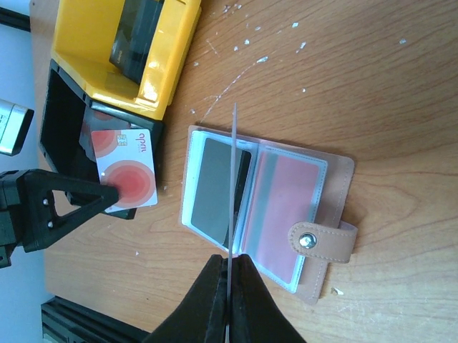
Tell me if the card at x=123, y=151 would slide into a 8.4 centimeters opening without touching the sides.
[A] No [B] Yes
B
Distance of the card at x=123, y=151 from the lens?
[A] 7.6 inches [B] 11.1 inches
B
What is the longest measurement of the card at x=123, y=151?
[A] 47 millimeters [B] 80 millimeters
B
